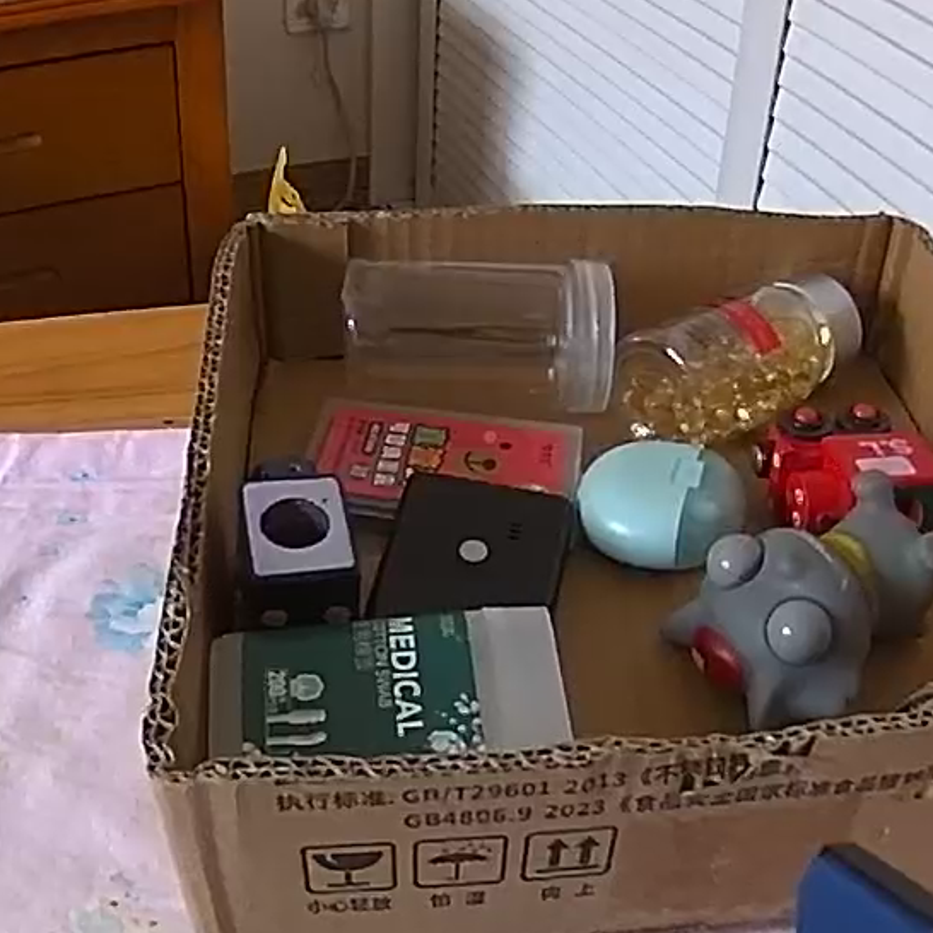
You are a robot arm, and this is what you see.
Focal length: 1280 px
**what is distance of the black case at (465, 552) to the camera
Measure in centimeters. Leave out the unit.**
36.3

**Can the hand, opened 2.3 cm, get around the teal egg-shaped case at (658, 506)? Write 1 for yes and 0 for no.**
0

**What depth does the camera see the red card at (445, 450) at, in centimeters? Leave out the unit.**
40.8

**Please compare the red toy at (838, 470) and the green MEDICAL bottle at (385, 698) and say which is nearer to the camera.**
green MEDICAL bottle

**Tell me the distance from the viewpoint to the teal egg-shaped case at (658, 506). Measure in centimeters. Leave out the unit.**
36.5

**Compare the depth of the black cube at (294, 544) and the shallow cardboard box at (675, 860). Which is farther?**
black cube

